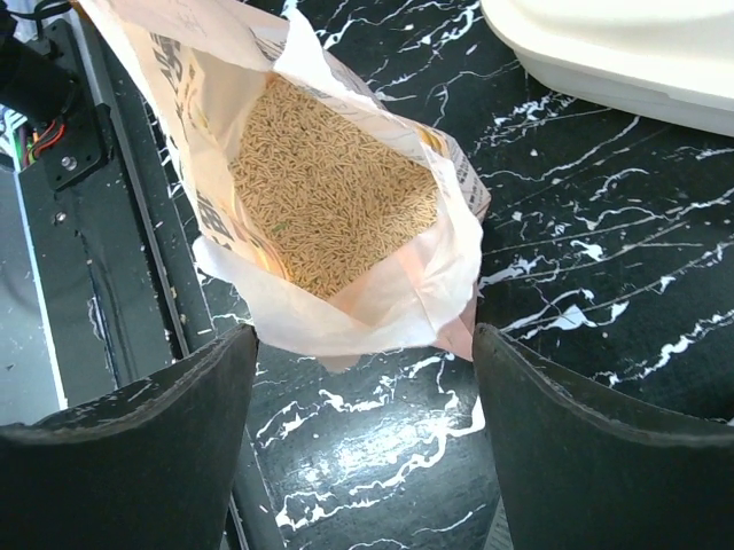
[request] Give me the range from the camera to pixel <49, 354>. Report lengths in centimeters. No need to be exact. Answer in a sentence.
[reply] The image puts pixel <49, 354> at a depth of 42 centimetres.
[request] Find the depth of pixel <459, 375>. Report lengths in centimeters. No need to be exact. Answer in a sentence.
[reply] The image puts pixel <459, 375> at a depth of 31 centimetres.
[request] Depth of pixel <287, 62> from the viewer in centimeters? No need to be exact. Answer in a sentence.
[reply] Pixel <287, 62> has a depth from the camera of 13 centimetres.
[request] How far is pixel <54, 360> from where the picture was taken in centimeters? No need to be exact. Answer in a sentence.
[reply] Pixel <54, 360> has a depth from the camera of 42 centimetres.
